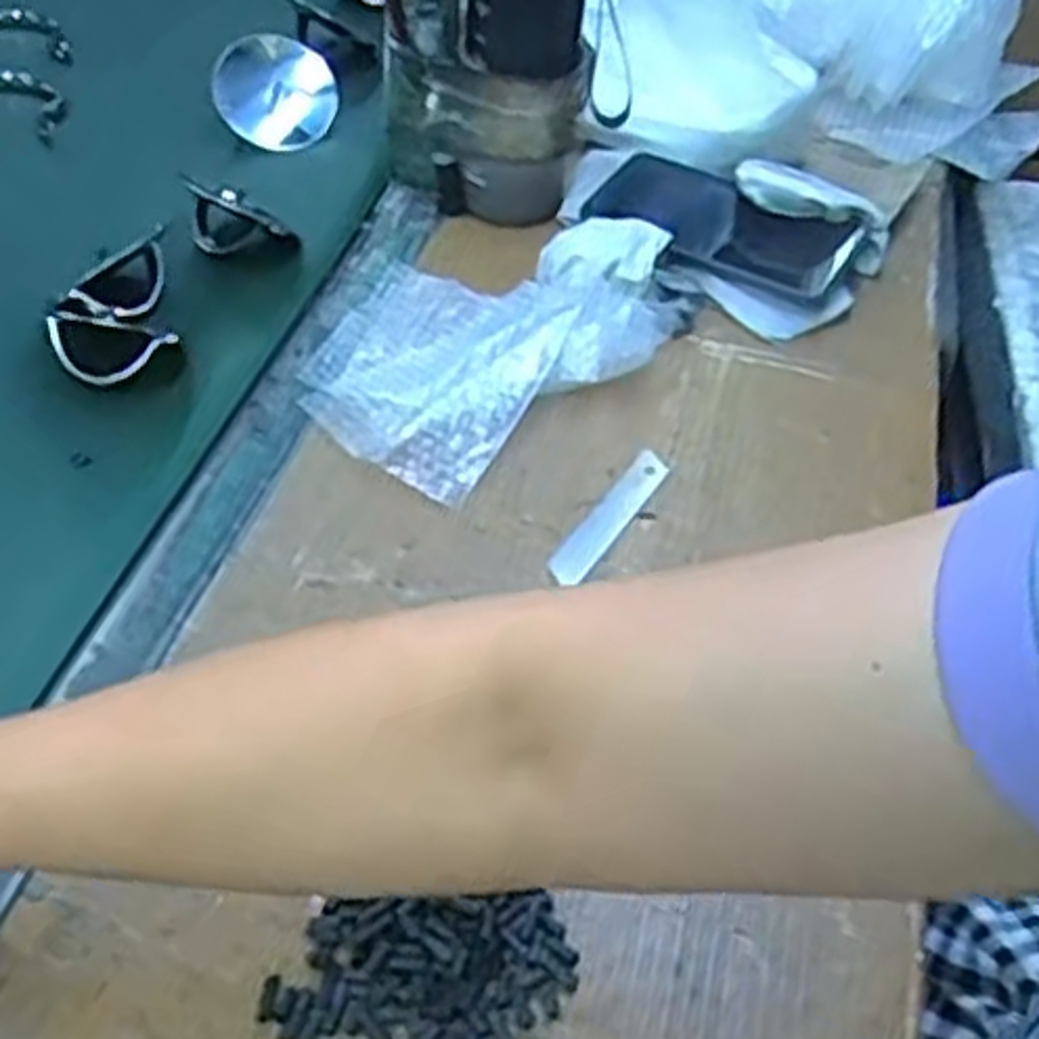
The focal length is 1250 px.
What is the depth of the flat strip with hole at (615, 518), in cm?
61.4
